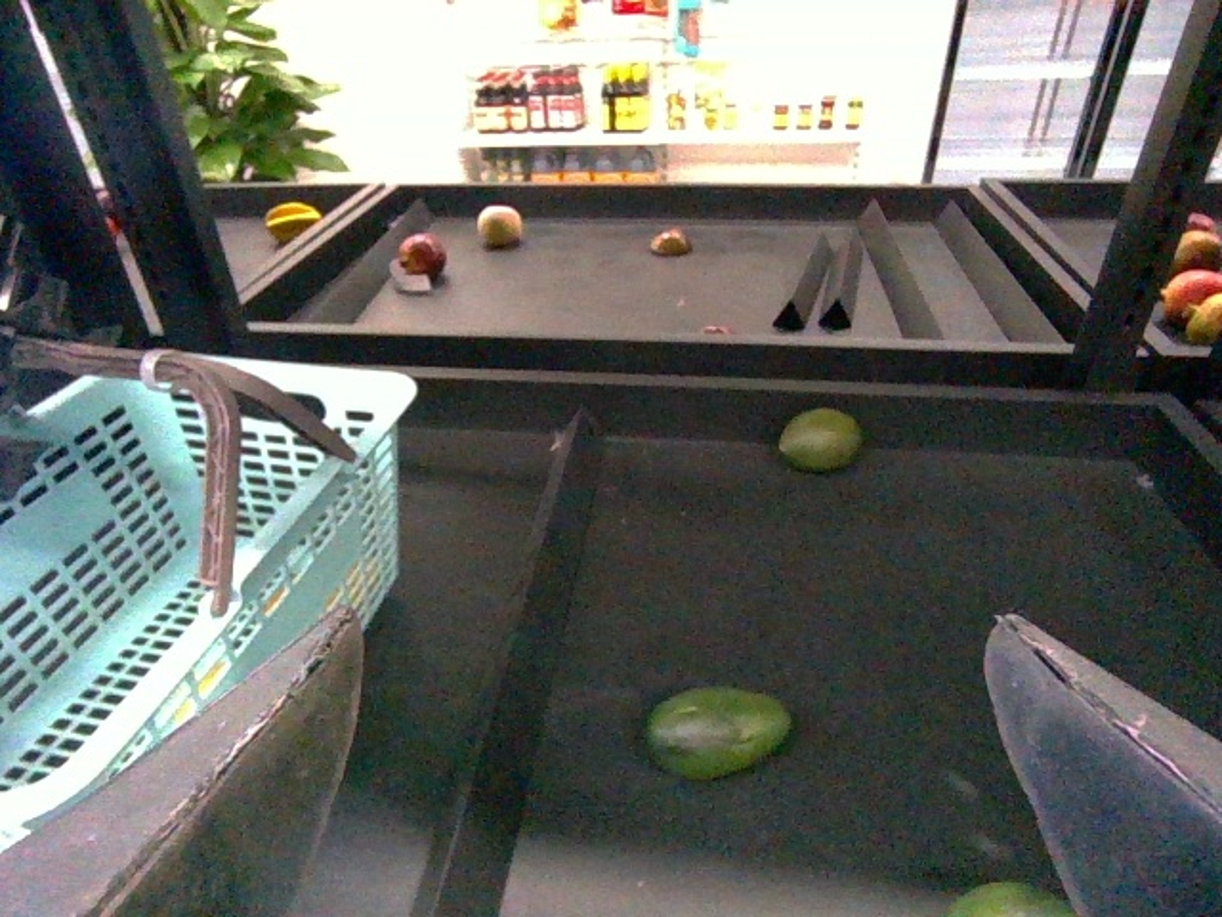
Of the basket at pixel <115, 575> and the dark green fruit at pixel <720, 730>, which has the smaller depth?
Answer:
The dark green fruit is closest.
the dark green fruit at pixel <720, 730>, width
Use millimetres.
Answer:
Looks like 60 mm.
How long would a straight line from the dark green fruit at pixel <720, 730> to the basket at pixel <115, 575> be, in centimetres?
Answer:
roughly 52.1 cm
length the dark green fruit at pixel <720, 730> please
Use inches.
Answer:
3.9 in end to end.
